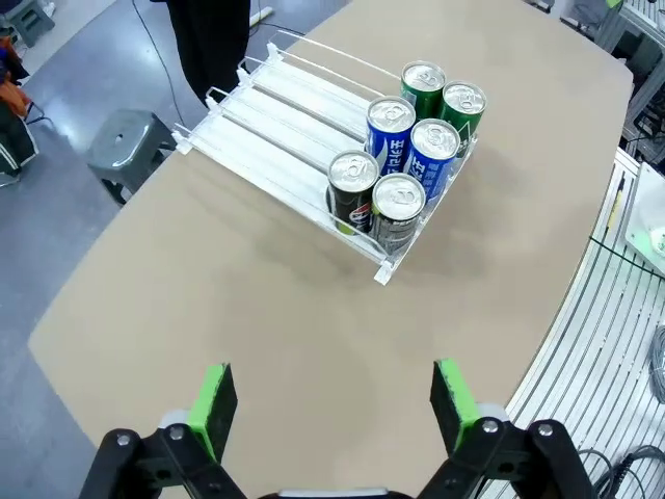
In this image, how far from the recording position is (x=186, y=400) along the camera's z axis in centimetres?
42.1

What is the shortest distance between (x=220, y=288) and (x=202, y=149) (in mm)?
220

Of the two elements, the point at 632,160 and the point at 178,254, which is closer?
the point at 178,254

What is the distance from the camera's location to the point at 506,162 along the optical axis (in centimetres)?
51.0

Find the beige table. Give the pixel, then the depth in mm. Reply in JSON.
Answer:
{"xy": [261, 313], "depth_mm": 455}

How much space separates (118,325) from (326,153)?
1.257 ft

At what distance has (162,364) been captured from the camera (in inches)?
17.21

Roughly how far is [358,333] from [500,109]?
42.5 cm

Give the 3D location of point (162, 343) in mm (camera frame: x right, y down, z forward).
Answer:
(-224, 120, 446)

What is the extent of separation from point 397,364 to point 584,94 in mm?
612

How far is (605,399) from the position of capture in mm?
505

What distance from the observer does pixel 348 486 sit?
38.2 centimetres

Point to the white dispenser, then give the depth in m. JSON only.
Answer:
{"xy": [272, 115], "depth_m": 0.548}

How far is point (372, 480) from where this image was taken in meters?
0.383

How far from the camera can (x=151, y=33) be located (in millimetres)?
2008

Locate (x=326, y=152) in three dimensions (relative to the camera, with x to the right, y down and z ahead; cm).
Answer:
(-0.9, -14.2, 52.0)

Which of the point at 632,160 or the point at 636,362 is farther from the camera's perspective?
the point at 632,160

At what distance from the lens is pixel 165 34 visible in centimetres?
198.3

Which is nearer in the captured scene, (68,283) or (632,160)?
(68,283)
